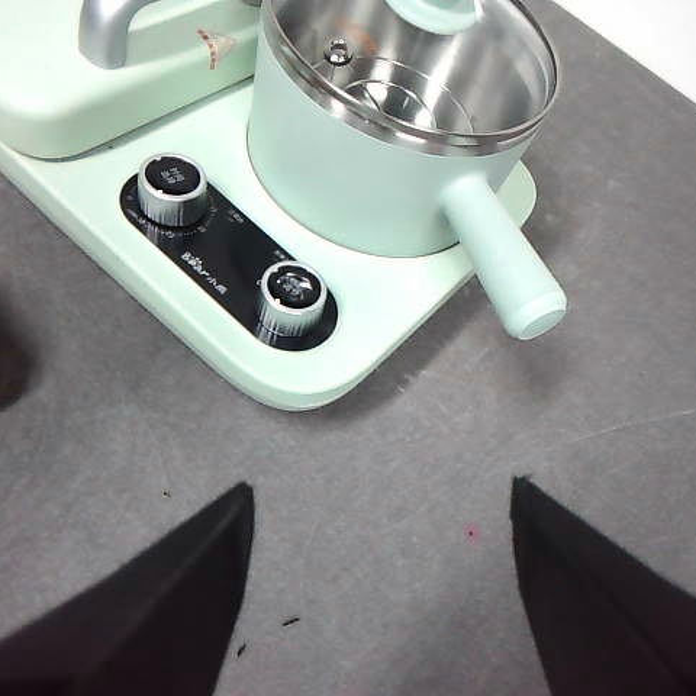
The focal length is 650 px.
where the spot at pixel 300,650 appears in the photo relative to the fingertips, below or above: below
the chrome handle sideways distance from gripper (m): 0.138 left
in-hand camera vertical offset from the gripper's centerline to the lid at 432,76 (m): 0.080 up
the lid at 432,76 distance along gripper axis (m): 0.299
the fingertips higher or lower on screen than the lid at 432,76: lower
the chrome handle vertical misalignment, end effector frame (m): 0.094 up
